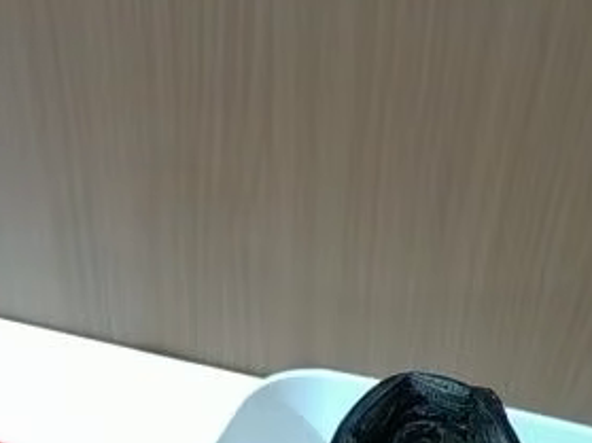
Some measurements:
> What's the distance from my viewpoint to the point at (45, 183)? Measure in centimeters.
50.3 cm
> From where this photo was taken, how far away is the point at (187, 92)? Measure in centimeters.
44.5 cm
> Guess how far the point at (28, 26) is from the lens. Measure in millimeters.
458 mm
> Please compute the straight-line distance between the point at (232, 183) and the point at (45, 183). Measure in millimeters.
117 mm
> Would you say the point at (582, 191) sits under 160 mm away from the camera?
no
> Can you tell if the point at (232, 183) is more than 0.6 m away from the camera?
no
